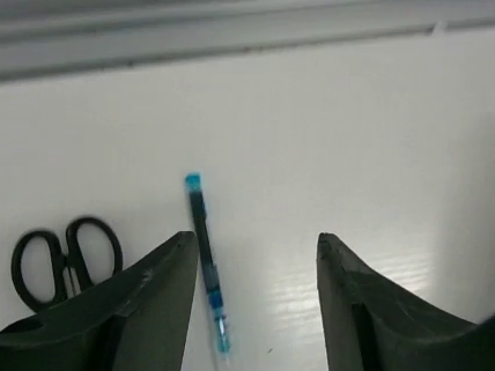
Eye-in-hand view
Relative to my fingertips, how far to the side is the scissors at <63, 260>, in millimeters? left 118 millimeters
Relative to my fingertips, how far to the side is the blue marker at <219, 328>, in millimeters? left 26 millimeters
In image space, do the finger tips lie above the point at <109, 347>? yes
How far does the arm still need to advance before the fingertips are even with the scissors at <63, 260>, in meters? ~0.055 meters
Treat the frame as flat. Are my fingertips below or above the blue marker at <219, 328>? above
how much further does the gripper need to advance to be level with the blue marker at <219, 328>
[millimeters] ~26 millimeters
